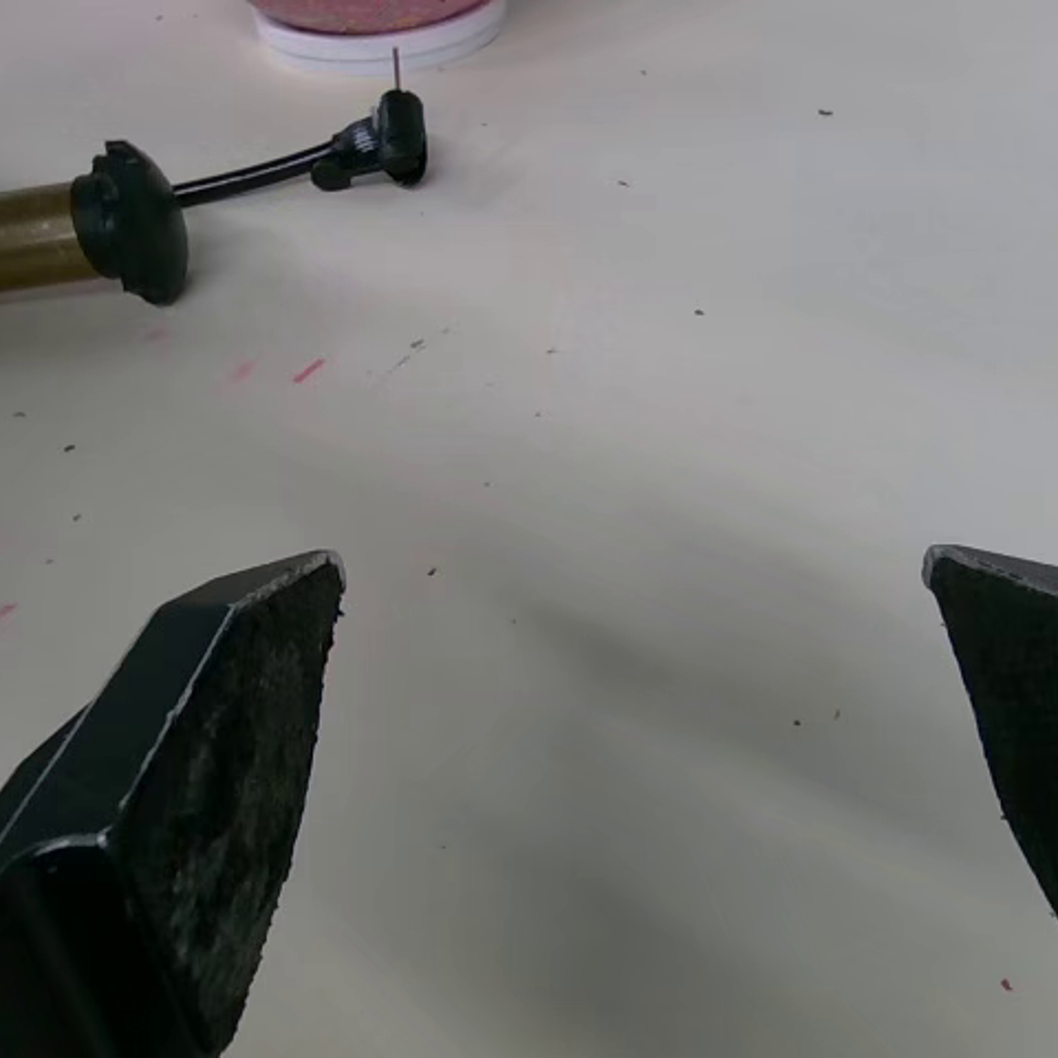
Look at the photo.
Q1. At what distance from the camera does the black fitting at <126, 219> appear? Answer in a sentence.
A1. From where the picture was taken, the black fitting at <126, 219> is about 0.236 m away.

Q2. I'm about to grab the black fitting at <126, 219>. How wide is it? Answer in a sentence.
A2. The width of the black fitting at <126, 219> is 0.028 m.

